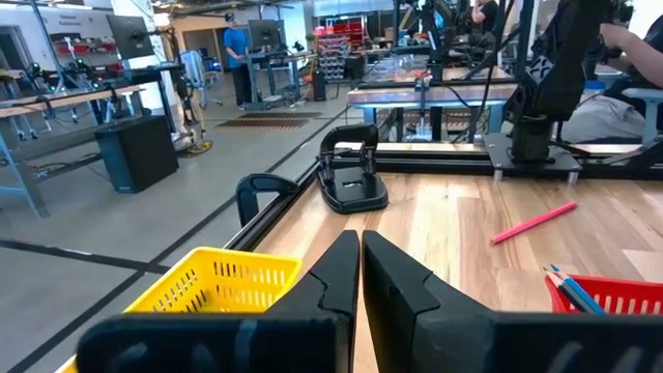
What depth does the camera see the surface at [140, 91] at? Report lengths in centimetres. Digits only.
365.1
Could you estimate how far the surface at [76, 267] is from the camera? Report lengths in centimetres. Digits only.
193.8
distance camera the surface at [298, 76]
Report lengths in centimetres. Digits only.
558.7
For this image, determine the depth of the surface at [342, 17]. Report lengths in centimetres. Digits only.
503.7
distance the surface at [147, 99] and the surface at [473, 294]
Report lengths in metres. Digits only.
4.265
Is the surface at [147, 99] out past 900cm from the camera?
no
